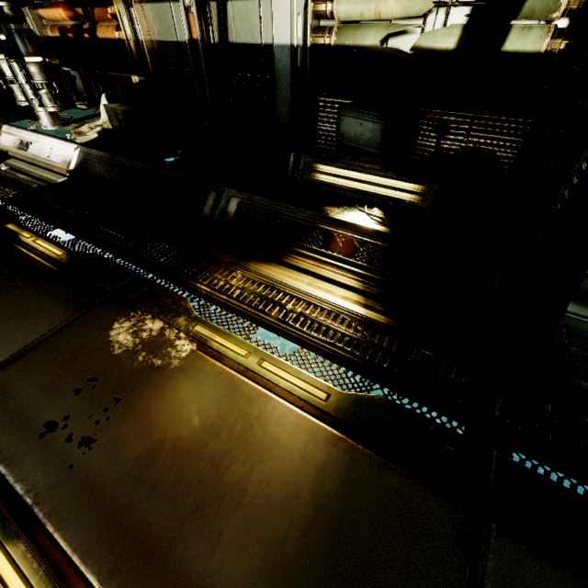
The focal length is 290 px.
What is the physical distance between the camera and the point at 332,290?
316 cm

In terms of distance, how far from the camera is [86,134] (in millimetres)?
5840

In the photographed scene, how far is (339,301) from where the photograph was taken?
3.04 meters

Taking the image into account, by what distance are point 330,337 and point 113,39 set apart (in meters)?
7.54

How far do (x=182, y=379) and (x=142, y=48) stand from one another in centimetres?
662

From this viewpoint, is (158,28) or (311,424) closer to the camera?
(311,424)

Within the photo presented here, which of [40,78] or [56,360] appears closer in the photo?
[56,360]

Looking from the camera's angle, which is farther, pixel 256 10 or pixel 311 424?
pixel 256 10

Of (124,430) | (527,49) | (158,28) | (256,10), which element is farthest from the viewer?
(158,28)

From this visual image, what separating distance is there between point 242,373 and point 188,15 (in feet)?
18.6

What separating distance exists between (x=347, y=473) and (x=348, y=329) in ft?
4.00

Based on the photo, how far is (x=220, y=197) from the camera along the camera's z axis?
4074mm

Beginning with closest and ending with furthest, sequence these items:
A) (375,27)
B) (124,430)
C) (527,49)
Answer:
(124,430) → (527,49) → (375,27)

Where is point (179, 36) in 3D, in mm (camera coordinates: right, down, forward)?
(-1977, -4455, 5082)

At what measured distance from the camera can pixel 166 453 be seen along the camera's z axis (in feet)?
6.50

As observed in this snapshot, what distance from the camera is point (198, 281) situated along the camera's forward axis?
3.22 m

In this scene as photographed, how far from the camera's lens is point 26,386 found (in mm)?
2348

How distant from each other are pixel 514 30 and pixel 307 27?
8.13ft

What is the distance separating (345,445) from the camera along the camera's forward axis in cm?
202

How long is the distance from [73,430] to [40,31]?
9.57m

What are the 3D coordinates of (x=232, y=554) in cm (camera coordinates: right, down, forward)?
(-33, 142, 161)

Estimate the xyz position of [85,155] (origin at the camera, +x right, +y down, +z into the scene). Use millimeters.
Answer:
(-3746, -2489, 5293)

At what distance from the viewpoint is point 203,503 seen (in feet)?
5.83
